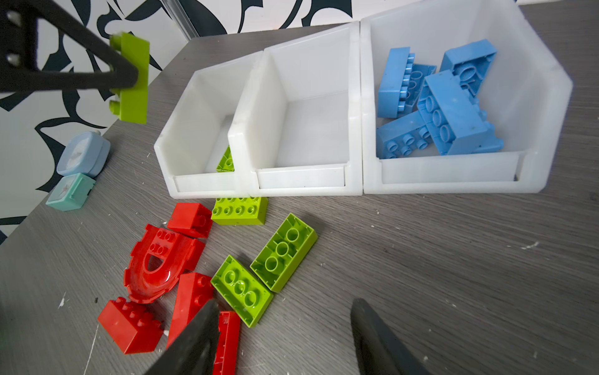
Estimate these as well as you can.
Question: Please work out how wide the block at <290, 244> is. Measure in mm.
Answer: 36 mm

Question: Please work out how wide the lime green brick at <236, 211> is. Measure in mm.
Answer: 29 mm

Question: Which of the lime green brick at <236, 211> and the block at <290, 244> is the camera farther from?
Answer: the lime green brick

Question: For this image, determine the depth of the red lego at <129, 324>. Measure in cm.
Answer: 20.6 cm

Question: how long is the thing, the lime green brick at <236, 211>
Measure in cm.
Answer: 6.7 cm

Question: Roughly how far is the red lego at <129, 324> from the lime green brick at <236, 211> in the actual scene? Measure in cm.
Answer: 14.3 cm

